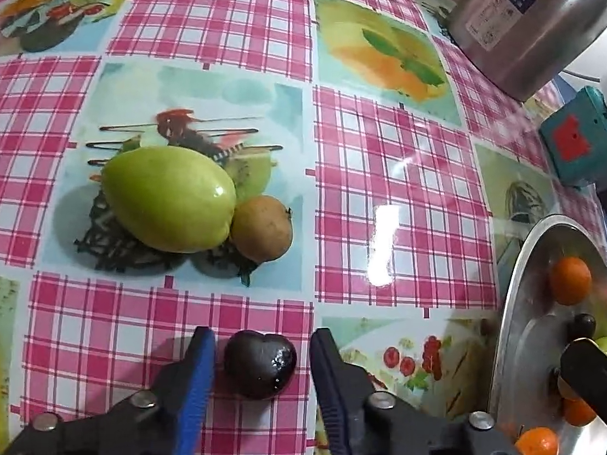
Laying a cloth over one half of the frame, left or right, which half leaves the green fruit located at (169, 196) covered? left
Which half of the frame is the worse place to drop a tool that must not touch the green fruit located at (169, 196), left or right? left
